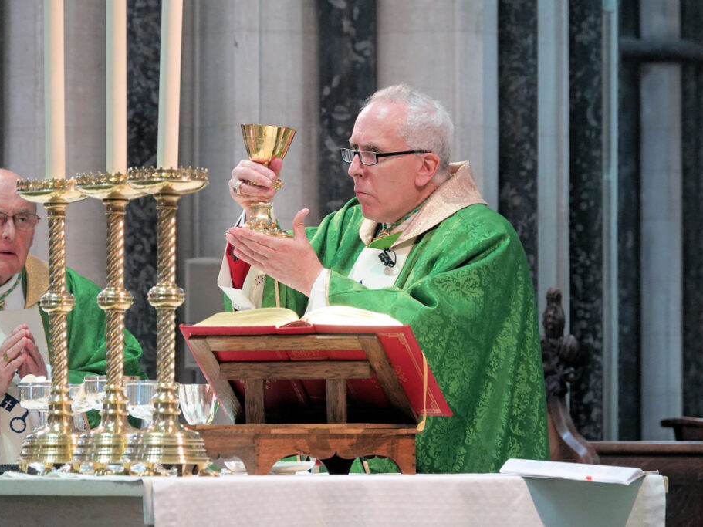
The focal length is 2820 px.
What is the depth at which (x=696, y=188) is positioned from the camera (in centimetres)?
2123

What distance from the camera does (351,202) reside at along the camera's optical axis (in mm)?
9430

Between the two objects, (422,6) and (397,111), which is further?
(422,6)

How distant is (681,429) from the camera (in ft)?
55.0

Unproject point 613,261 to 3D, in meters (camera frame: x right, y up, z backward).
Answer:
(1.73, 0.02, -18.56)

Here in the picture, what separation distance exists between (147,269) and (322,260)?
3510 mm

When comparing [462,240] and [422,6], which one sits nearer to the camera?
[462,240]

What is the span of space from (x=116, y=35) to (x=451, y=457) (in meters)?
2.56

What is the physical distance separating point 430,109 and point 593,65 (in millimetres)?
8538

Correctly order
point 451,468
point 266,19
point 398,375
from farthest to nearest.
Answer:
point 266,19 → point 451,468 → point 398,375

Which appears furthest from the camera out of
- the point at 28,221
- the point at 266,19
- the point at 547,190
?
the point at 547,190

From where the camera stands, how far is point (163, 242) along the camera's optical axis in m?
5.33

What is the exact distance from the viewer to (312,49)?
12899 mm

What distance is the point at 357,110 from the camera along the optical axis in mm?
12586

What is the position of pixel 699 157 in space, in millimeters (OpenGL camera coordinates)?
(2621, 802, -21217)

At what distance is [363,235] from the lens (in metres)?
8.84

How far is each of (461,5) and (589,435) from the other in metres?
3.97

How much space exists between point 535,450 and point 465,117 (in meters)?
5.04

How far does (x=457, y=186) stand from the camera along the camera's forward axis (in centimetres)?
856

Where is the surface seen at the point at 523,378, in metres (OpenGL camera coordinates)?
(0.49, -0.33, -8.07)

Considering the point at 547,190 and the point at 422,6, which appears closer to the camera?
the point at 422,6

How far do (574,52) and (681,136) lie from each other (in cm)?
444

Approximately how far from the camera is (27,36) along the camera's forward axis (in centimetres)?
1270
